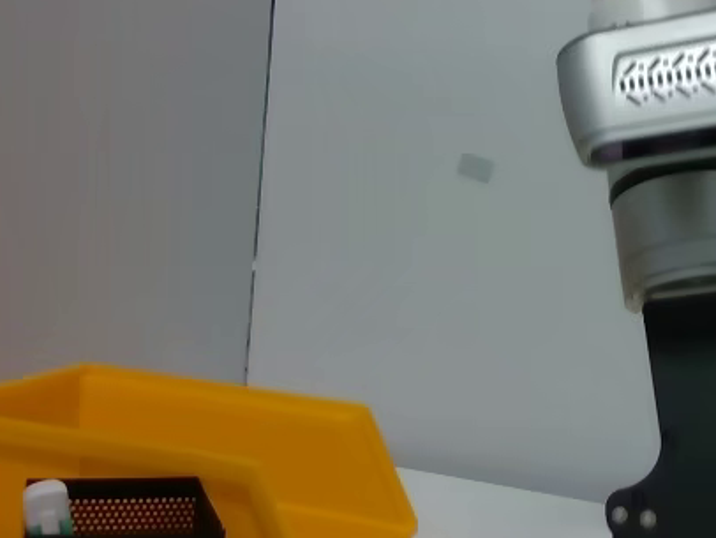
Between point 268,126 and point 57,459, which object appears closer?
point 57,459

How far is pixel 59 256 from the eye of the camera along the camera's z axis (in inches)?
28.65

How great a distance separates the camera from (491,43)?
90.7cm

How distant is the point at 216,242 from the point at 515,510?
33.3cm

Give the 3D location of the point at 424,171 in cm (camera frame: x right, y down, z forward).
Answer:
(5.8, -8.5, 93.4)

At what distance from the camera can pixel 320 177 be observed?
3.169ft

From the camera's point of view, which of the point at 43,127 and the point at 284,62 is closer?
the point at 43,127

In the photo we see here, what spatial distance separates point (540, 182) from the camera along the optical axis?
901 millimetres

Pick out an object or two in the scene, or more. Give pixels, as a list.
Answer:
- trash can (156, 433)

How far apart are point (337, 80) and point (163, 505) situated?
1.821ft

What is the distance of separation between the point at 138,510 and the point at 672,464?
8.90 inches

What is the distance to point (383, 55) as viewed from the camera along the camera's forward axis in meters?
0.939

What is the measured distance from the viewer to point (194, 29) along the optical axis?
0.856 metres

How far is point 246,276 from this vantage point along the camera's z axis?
97.8cm

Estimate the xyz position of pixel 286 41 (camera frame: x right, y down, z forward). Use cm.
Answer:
(-6.4, -20.5, 96.8)

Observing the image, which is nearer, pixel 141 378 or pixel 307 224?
pixel 141 378

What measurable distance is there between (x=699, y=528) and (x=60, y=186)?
48.6cm

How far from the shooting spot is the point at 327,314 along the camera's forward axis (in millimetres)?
972
